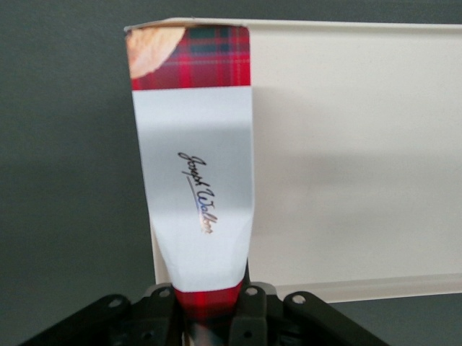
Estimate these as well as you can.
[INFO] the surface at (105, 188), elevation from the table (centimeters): 0.0
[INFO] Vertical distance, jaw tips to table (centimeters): 10.7
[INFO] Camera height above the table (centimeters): 25.1
